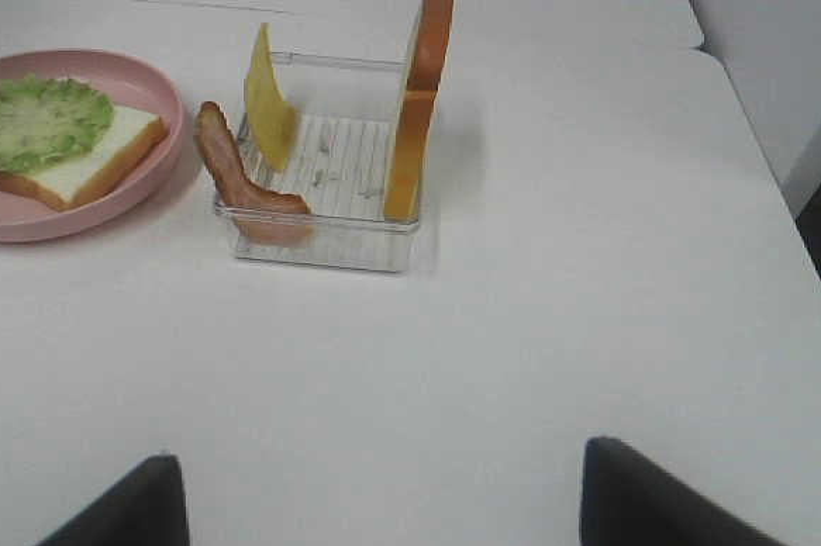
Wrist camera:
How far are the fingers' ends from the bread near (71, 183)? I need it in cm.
42.9 cm
